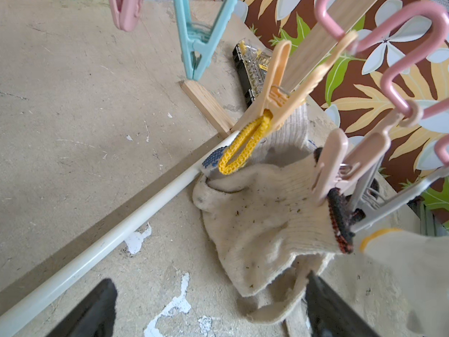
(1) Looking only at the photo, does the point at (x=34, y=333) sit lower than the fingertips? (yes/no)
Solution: Yes.
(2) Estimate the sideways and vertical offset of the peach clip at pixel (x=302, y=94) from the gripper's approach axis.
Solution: The sideways and vertical offset from the gripper's axis to the peach clip at pixel (x=302, y=94) is 5.1 cm to the right and 5.3 cm up.
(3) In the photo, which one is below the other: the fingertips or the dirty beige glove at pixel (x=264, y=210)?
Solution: The fingertips appear below the dirty beige glove at pixel (x=264, y=210) in the photo.
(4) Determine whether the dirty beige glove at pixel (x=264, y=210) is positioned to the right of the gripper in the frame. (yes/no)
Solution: Yes.
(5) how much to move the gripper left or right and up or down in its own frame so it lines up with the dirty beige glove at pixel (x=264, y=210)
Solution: To line the gripper up with the dirty beige glove at pixel (x=264, y=210) in its own frame, it should move 4.5 cm to the right and 5.2 cm down.
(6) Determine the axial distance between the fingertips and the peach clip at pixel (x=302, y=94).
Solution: Looks like 7.8 cm.
